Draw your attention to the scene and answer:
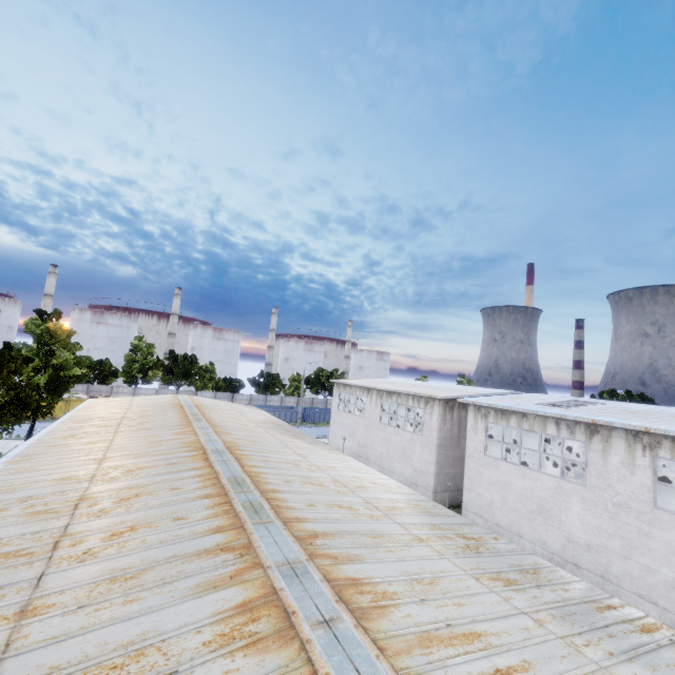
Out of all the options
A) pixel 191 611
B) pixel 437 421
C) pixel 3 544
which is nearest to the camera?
pixel 191 611

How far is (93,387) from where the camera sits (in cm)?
4831

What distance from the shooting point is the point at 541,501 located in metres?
17.4

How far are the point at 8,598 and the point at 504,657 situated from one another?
697 centimetres

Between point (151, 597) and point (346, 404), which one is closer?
point (151, 597)

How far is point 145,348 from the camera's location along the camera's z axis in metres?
53.8

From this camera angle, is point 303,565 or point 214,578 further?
point 303,565

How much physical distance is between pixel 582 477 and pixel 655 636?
27.4m

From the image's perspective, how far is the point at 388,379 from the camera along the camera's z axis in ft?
134

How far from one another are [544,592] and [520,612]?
1377 millimetres

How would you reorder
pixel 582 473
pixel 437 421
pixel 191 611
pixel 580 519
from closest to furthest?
1. pixel 191 611
2. pixel 580 519
3. pixel 437 421
4. pixel 582 473

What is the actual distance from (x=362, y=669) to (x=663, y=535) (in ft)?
53.3

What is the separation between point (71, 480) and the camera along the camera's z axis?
9.41 meters

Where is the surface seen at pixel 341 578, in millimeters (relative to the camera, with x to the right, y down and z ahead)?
(60, 3944, 5523)

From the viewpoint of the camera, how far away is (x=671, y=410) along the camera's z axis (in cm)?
1822

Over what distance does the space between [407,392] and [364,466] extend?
511 inches

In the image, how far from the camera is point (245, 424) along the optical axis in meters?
19.8

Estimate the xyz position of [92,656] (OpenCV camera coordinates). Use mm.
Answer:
(-2855, 3715, 3930)

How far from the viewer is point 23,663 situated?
3840 mm

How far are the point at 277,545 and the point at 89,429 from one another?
14094 mm

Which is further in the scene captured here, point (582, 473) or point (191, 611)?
point (582, 473)

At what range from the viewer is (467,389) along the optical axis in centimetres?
2880

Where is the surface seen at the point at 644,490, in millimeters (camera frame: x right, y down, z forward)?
(12718, 6348, 13961)
